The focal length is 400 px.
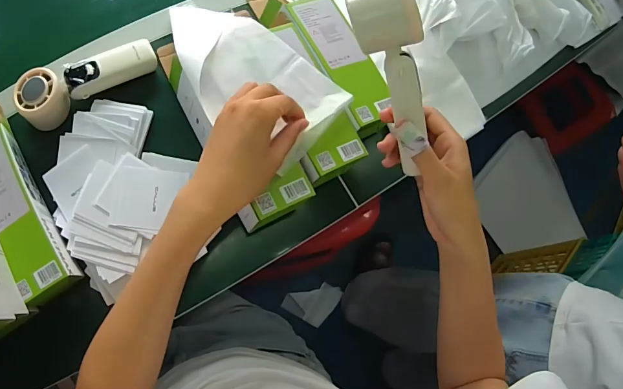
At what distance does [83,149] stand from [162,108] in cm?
10.1

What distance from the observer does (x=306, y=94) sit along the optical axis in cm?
40.3

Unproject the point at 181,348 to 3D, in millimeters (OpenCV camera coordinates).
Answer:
(-169, 204, 479)

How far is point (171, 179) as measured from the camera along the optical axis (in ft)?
1.25

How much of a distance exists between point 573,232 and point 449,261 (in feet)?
4.52

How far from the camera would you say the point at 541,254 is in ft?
3.73

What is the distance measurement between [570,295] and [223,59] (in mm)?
548

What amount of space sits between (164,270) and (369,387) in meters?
0.96

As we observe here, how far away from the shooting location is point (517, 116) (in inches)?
54.90

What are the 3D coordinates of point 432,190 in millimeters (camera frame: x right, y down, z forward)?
(101, -3, 323)

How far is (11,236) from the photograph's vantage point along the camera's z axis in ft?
0.96

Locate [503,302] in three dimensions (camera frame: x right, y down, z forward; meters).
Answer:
(0.303, 0.171, 0.561)

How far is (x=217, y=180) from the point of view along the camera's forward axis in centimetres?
29.5

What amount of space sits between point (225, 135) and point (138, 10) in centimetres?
30.7

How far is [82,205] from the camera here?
35.2 centimetres

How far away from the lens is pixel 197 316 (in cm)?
52.6

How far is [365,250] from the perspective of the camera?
1171mm
